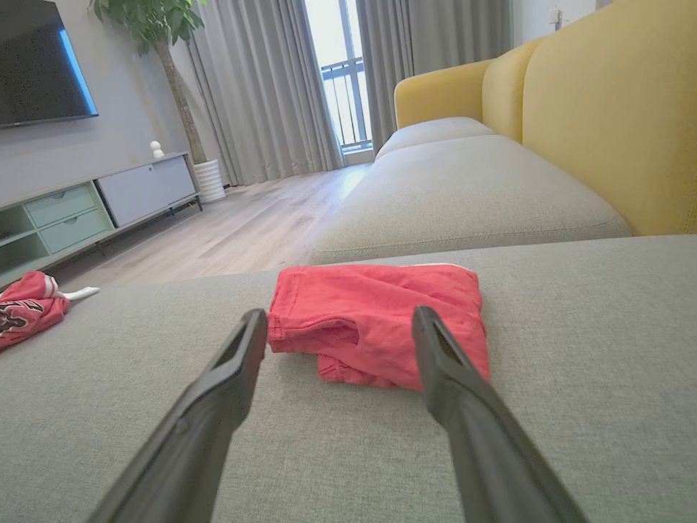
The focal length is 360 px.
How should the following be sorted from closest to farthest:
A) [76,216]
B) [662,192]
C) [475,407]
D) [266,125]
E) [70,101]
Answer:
[475,407]
[662,192]
[76,216]
[70,101]
[266,125]

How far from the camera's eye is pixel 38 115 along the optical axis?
2151mm

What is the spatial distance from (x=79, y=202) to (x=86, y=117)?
81.7cm

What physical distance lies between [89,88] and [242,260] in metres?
2.06

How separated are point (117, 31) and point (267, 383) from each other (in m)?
3.73

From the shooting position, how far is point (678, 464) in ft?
0.55

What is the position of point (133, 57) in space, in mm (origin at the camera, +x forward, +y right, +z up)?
(3031, -1819, 1729)

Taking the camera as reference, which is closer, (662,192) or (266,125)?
(662,192)

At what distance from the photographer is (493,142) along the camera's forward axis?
1287 mm

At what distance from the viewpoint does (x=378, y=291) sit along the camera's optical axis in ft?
0.89

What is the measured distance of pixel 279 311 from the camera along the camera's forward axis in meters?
0.27

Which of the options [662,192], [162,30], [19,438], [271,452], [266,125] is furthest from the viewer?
[266,125]

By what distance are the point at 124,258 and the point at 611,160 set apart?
242.3 centimetres

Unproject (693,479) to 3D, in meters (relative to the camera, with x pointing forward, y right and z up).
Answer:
(0.161, 0.167, -0.104)

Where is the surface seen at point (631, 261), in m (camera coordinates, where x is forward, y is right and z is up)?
(0.357, 0.278, 0.000)

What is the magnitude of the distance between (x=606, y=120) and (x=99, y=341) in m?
0.92

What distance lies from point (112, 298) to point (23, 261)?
1.96m

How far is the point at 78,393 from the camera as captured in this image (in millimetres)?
306

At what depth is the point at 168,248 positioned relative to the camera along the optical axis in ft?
7.29

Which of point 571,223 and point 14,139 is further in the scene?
point 14,139

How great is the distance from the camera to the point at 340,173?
3616 millimetres

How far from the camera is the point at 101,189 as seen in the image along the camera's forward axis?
7.197 ft

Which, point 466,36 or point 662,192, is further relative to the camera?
point 466,36
